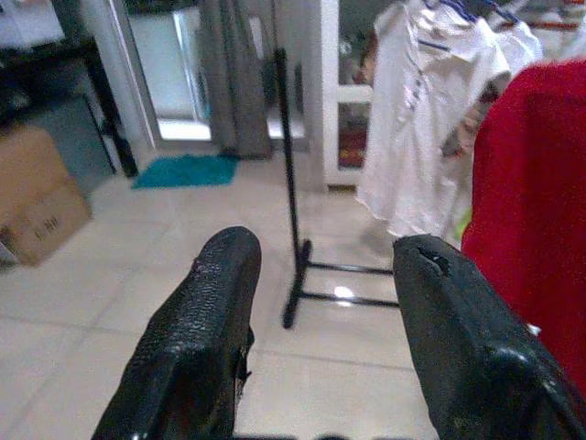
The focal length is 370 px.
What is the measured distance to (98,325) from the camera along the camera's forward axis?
1.05m

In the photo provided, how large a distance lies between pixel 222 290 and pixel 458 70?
2.479ft

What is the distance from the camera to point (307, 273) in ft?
3.90

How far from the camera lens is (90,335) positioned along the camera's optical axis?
1.02m

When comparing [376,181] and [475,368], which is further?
[376,181]

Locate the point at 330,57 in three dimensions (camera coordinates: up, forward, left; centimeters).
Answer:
(54.9, 125.6, -11.0)

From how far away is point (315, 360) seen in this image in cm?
93.1

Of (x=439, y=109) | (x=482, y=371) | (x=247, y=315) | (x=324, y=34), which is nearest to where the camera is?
(x=482, y=371)

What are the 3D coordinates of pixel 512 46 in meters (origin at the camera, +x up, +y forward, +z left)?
(0.298, 0.636, -0.369)

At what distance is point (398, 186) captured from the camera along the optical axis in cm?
89.7

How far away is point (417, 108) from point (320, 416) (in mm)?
705

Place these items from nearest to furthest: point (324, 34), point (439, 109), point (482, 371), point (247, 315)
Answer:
1. point (482, 371)
2. point (247, 315)
3. point (439, 109)
4. point (324, 34)

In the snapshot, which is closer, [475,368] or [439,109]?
[475,368]

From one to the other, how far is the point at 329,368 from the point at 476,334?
3.014 feet

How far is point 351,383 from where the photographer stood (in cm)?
87.8

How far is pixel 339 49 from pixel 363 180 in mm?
541

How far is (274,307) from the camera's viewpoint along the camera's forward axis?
1081 mm

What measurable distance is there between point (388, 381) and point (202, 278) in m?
0.92

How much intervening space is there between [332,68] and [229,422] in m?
1.33

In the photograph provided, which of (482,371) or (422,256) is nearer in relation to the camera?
(482,371)

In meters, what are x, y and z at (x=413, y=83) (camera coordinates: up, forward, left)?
(0.289, 0.791, -0.247)

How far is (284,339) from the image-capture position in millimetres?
986

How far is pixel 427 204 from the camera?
852 millimetres
